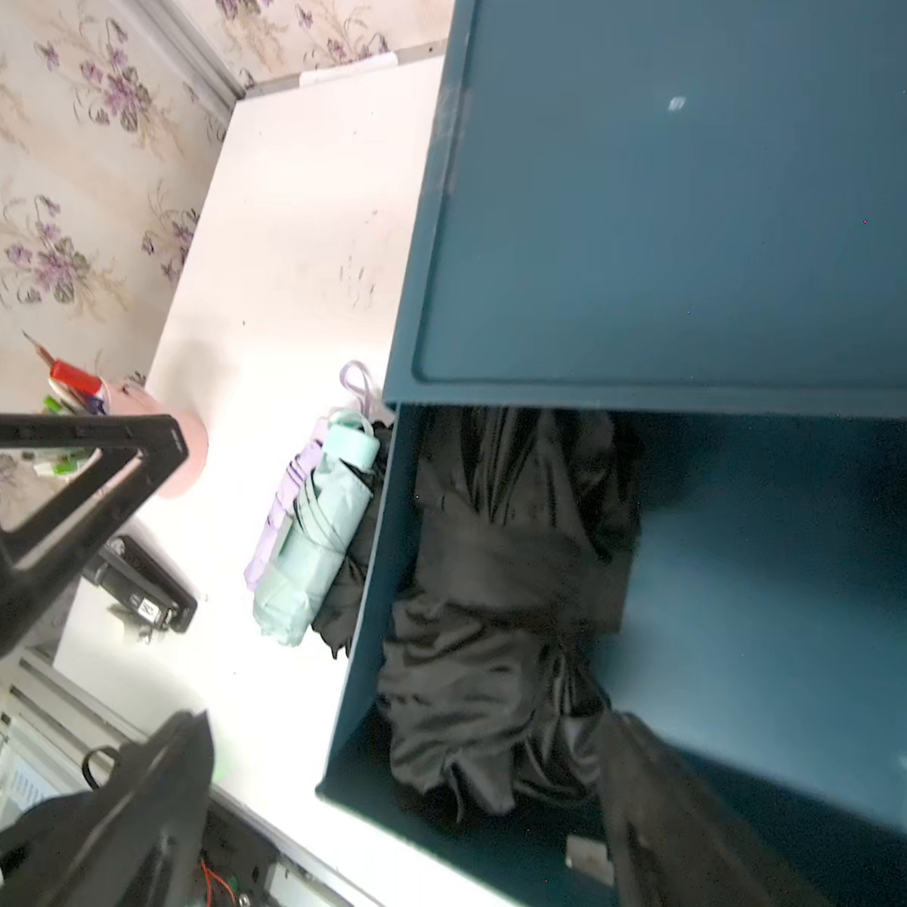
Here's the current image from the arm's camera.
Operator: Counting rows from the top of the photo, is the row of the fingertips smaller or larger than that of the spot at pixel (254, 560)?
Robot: larger
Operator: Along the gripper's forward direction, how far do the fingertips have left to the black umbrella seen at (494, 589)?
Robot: 7.9 centimetres
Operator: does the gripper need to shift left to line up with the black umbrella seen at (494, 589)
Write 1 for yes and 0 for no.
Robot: 0
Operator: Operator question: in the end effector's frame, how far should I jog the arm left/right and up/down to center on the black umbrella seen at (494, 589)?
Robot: right 3.6 centimetres; down 3.3 centimetres
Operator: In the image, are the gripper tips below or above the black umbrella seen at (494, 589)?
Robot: below
